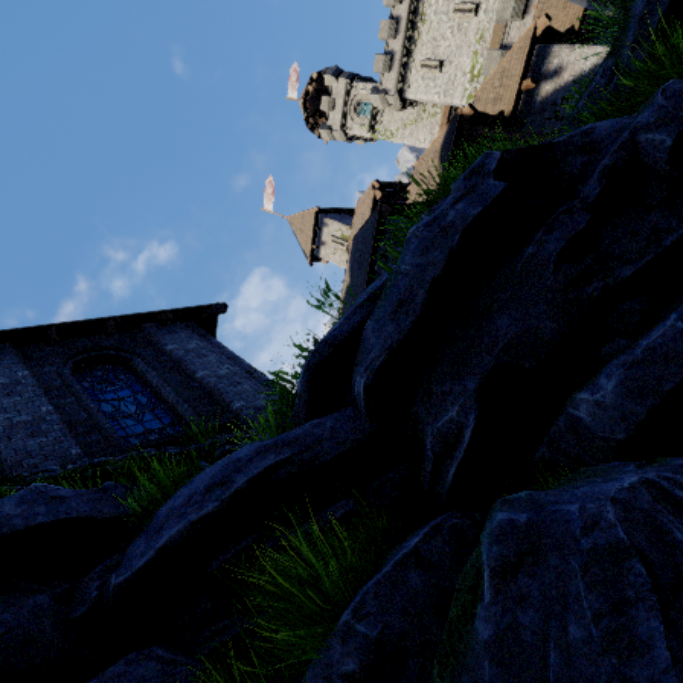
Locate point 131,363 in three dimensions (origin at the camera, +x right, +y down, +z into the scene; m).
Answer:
(-4.88, 0.55, 11.41)

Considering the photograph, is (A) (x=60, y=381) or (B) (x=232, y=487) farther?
(A) (x=60, y=381)

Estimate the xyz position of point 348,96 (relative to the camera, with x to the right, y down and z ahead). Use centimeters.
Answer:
(75, -2584, 5421)

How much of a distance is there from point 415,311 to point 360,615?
2.73m

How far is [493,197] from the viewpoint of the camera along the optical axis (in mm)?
4771

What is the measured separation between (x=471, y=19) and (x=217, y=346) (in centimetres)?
3996

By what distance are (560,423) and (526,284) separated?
131 centimetres

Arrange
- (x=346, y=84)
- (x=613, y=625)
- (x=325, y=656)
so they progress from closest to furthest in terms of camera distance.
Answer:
(x=613, y=625), (x=325, y=656), (x=346, y=84)

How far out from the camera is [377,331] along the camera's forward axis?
5.00 meters

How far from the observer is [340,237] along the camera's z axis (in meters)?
35.0

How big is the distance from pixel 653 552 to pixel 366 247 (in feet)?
50.3

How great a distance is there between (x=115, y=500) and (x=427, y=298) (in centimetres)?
401

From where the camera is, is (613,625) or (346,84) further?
(346,84)

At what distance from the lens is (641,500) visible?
2282mm

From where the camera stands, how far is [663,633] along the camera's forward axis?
173 centimetres

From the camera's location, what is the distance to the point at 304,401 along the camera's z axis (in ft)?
18.9

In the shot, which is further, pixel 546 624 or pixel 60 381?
pixel 60 381

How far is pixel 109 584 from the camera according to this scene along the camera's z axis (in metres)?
4.36

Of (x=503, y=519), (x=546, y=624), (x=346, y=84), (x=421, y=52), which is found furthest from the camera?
(x=346, y=84)

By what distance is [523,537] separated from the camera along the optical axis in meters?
2.30

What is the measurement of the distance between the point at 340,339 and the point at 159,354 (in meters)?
7.42

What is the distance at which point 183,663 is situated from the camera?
13.3ft

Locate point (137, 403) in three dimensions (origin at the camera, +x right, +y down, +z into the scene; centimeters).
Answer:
(-432, 134, 1034)
